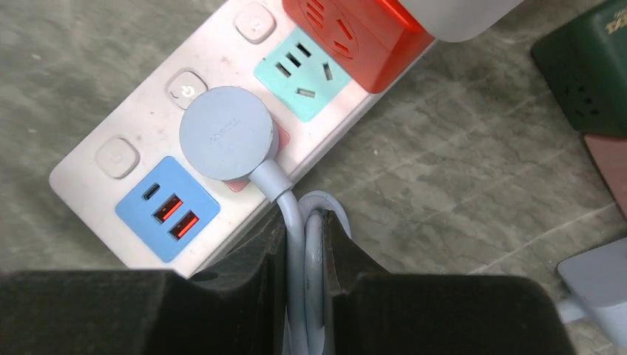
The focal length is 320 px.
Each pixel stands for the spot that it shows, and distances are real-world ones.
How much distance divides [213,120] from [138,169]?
4.5cm

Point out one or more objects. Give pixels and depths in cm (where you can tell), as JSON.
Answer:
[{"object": "red adapter", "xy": [355, 29], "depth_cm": 11.3}, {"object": "cable", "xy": [297, 222]}, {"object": "plug", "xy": [228, 133], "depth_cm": 12.1}]

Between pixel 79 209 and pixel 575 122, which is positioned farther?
pixel 575 122

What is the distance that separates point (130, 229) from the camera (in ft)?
0.449

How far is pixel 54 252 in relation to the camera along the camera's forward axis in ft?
0.642

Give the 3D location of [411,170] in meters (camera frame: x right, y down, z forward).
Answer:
(0.054, -0.003, 0.186)

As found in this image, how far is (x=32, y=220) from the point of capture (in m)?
0.195

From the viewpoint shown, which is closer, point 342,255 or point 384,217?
point 342,255

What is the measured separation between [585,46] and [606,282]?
116mm

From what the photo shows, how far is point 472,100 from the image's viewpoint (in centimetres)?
18.4

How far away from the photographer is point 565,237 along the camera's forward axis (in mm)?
185

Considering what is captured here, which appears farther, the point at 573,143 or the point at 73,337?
the point at 573,143

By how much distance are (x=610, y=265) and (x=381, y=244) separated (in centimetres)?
12.0

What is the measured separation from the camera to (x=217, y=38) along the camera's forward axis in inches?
5.52

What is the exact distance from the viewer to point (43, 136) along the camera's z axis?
0.193 meters

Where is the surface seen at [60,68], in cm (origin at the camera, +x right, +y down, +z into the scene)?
(-15.6, -6.5, 19.1)

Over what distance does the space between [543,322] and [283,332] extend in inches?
3.41

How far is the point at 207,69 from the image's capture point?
140mm
